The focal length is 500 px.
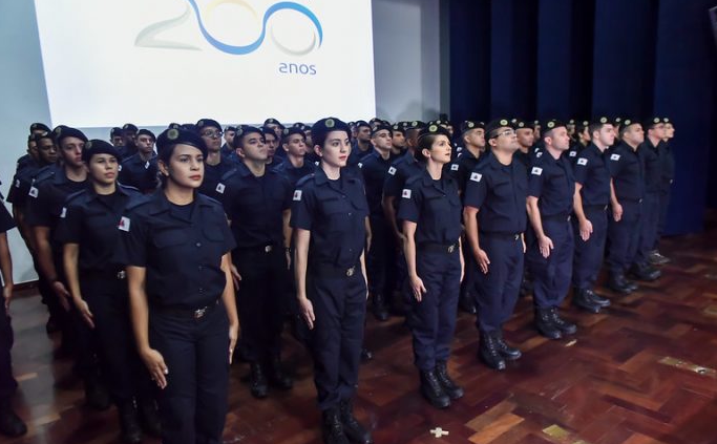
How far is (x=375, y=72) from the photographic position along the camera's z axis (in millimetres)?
7762

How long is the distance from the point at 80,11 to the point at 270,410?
3707mm

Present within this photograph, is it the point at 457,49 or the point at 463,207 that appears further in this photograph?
the point at 457,49

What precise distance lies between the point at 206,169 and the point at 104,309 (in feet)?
5.20

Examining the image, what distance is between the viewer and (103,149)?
7.53 ft

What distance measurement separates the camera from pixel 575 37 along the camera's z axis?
712 centimetres

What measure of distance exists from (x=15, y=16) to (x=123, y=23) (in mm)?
1238

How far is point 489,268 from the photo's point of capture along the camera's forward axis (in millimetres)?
2994

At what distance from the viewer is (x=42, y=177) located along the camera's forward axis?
117 inches

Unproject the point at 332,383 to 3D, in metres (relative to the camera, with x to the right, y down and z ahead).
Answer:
(-0.12, 0.74, 2.27)

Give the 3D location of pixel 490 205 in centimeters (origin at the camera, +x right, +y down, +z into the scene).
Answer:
(78, -10, 296)

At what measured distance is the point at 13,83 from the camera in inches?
192

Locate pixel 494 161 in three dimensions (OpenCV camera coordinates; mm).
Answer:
(810, -361, 2969)

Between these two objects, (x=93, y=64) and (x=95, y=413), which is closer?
(x=95, y=413)

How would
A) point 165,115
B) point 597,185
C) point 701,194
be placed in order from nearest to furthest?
point 597,185 → point 165,115 → point 701,194

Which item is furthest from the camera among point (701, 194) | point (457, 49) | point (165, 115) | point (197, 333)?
point (457, 49)

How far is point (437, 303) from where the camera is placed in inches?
103

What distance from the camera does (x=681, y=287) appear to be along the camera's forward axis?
4387mm

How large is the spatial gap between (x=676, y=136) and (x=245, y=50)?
205 inches

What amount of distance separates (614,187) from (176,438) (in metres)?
3.87

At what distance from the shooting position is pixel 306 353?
339 centimetres

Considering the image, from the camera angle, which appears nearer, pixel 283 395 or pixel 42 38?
pixel 283 395

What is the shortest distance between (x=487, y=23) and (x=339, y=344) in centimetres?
721
